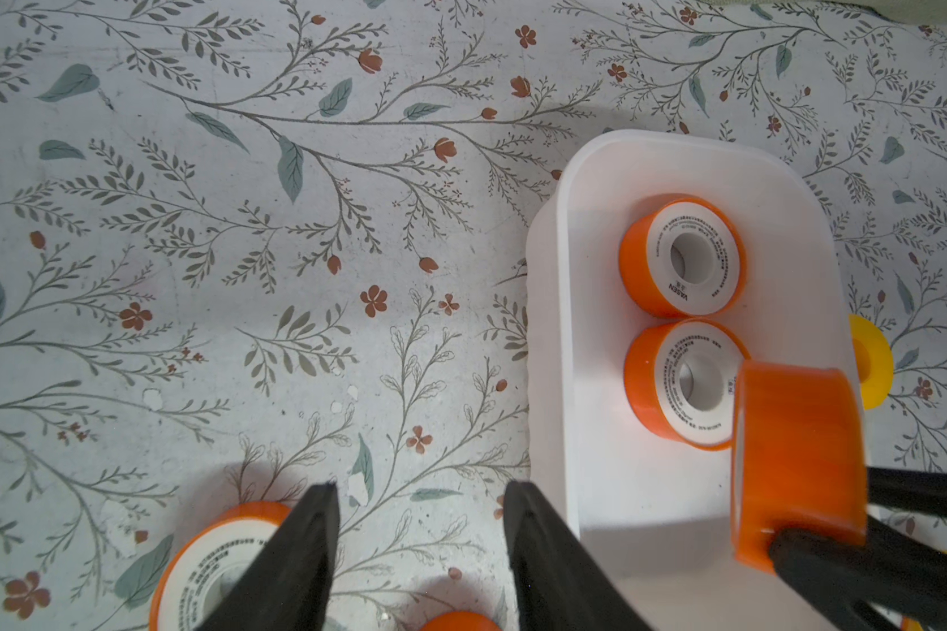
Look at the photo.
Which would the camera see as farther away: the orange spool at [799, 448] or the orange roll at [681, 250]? the orange roll
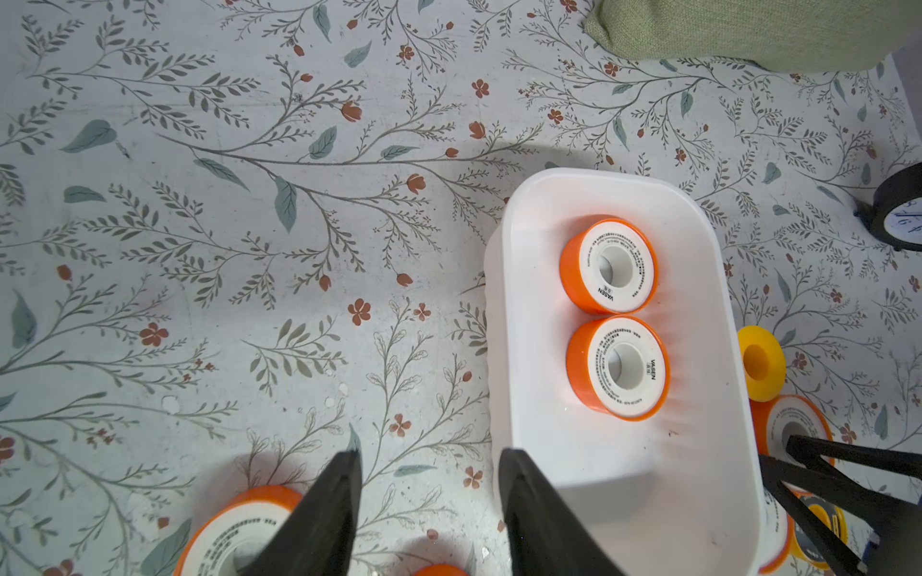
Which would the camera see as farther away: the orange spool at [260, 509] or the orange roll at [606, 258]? the orange roll
